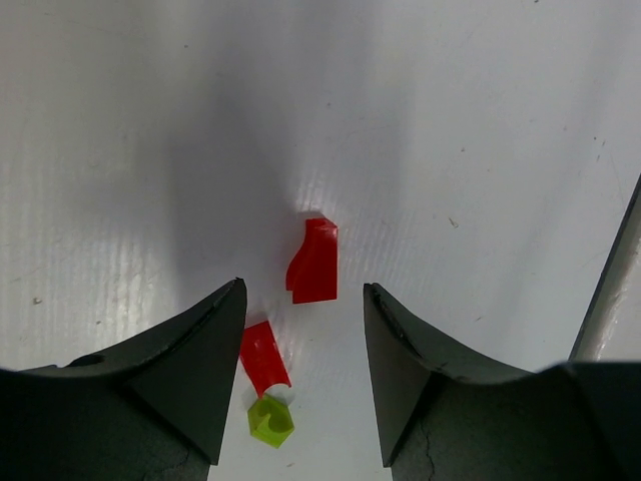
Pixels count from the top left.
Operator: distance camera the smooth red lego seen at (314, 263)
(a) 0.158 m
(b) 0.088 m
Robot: (a) 0.158 m
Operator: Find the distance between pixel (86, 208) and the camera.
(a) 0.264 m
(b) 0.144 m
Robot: (b) 0.144 m
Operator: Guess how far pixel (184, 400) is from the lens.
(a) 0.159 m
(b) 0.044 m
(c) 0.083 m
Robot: (c) 0.083 m
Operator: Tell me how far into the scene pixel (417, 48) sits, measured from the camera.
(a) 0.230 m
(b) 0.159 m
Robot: (b) 0.159 m
